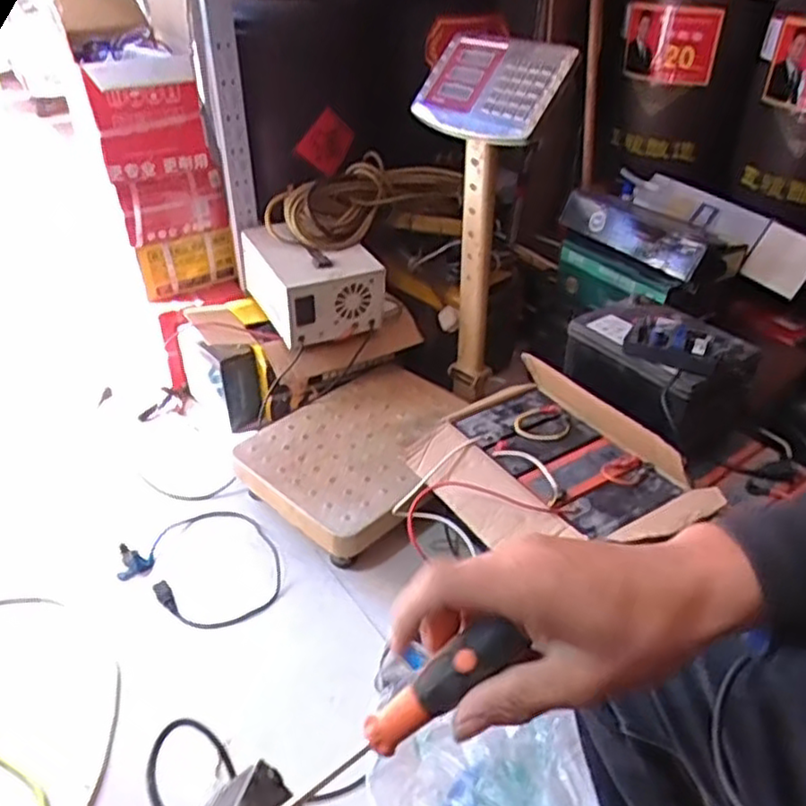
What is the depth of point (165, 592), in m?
1.13
